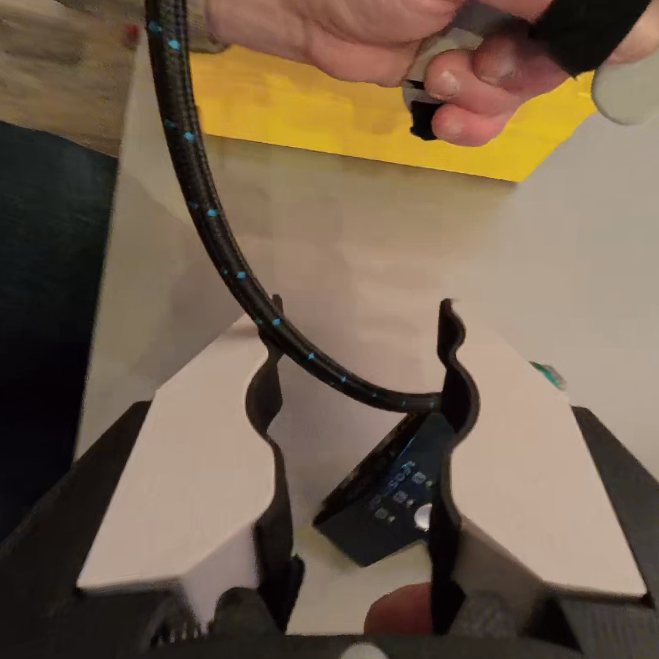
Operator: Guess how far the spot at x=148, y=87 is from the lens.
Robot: 360mm.
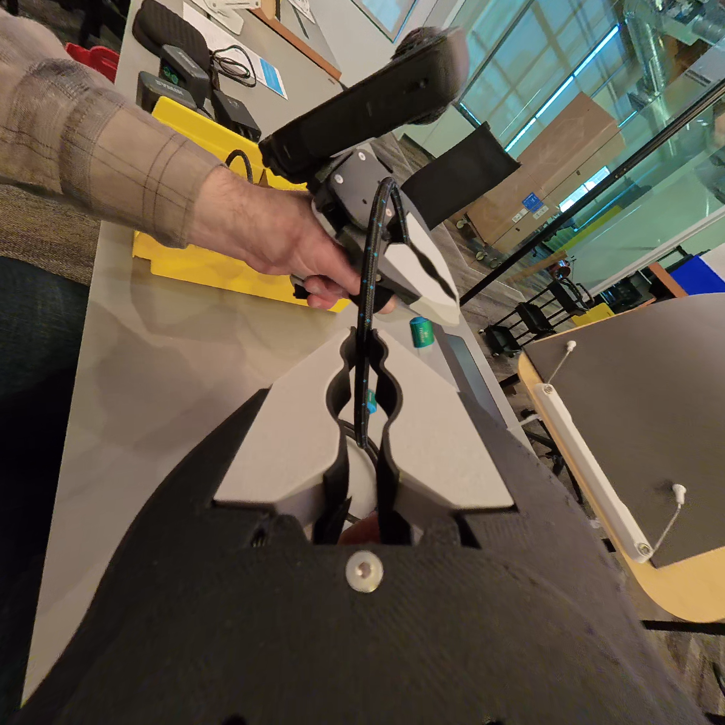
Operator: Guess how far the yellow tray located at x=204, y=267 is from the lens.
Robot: 357mm.
